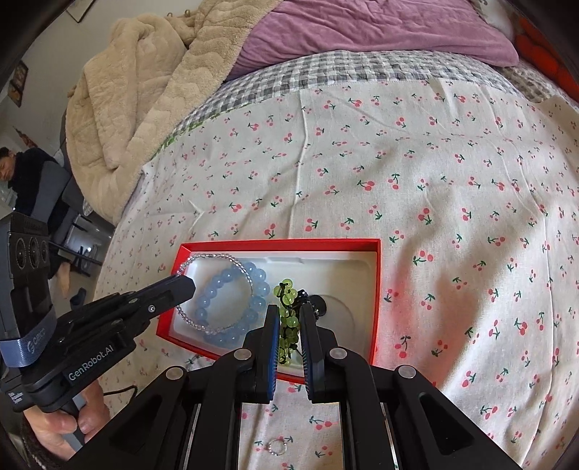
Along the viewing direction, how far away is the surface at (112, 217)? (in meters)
The surface at (112, 217) sits about 0.519 meters away.

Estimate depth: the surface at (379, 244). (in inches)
Looks like 5.1 inches.

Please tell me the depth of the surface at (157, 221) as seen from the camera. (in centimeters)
I'd estimate 32.5 centimeters.

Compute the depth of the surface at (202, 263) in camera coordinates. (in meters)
Depth: 0.198 meters.

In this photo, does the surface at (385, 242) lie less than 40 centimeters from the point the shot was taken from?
Yes

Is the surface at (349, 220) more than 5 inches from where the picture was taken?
Yes

